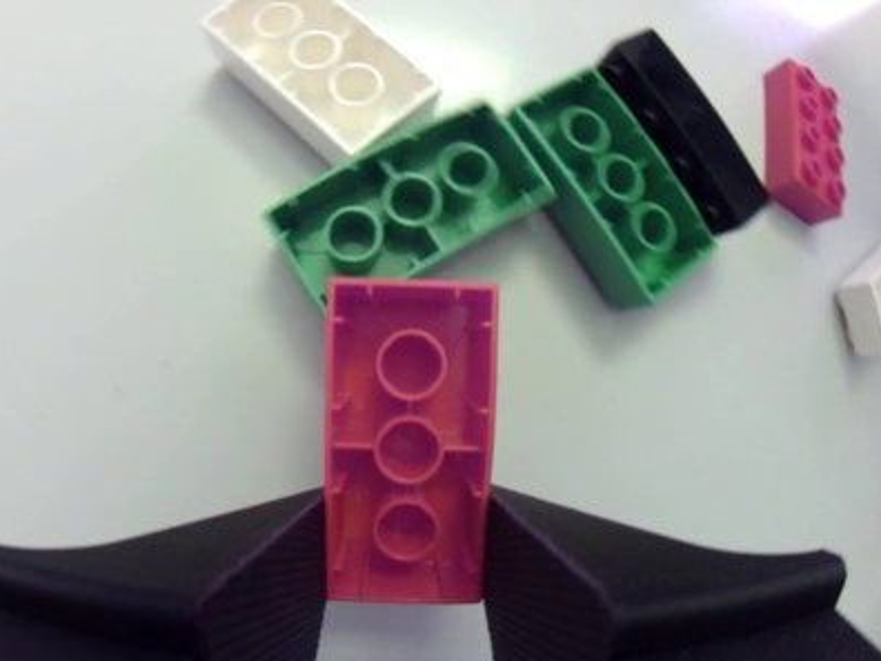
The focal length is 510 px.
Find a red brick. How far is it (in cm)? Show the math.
Location: (408, 435)
Edges: (325, 440), (492, 443)
Apparent span = sqrt((492 - 325)**2 + (443 - 440)**2) = 167 px
True span ~ 3.2 cm
Distance = focal length * true span / apparent span = 510 * 3.2 / 167 = 9.8 cm
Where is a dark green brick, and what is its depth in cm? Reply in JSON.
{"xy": [408, 205], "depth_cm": 11.8}
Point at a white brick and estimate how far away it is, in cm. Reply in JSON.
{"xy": [319, 65], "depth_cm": 11.4}
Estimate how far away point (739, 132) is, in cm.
14.6
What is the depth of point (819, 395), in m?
0.148
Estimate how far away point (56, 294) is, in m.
0.126
